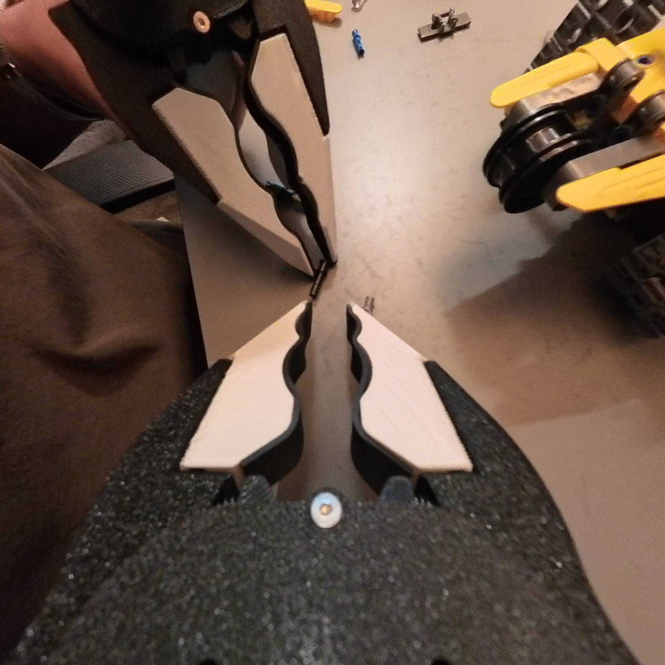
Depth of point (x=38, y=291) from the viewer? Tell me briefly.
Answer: About 138 millimetres from the camera.
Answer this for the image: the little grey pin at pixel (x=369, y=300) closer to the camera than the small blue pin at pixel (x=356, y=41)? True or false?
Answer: True.
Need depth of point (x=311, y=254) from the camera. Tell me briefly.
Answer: That's 181 millimetres.
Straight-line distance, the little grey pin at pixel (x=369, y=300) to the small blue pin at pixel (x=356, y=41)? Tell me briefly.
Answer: It comes to 220 millimetres.
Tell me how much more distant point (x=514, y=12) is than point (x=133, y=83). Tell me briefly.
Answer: 105 millimetres, approximately.
